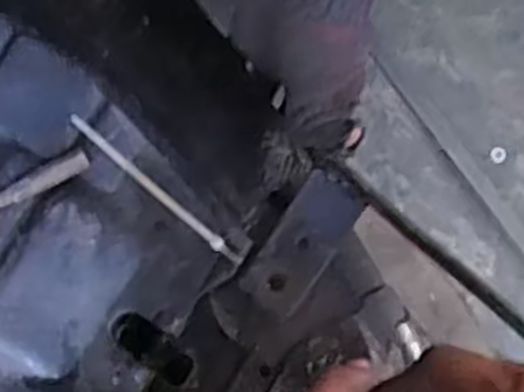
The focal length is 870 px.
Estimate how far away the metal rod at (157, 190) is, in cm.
50.3
